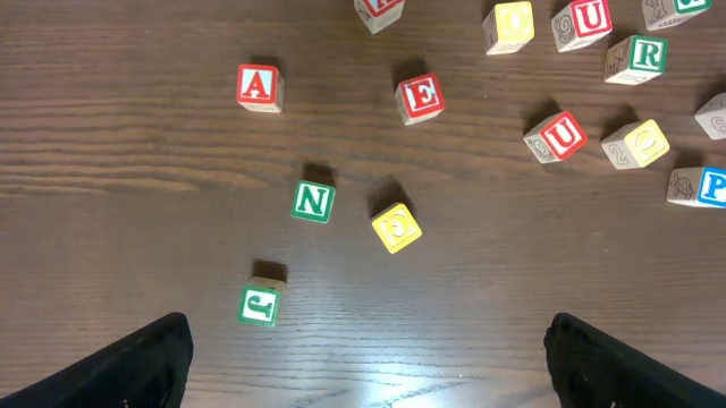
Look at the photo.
Which side of the yellow block at pixel [397, 228] needs a block so the cube at pixel [581, 23] can't slide sideways into it, right or left, from the camera's view?
Right.
To nest the yellow block at pixel [397, 228] onto the cube at pixel [581, 23], which horizontal direction must the yellow block at pixel [397, 228] move as the camera sees it: left or right?
Right.
After mirroring the image left-to-right, which would appear higher, the cube at pixel [581, 23] or the yellow block at pixel [397, 228]?
The cube.
Sweeping your gaze down the frame from its upper edge, which would you notice first, the yellow block at pixel [397, 228] or the cube at pixel [581, 23]?
The cube.
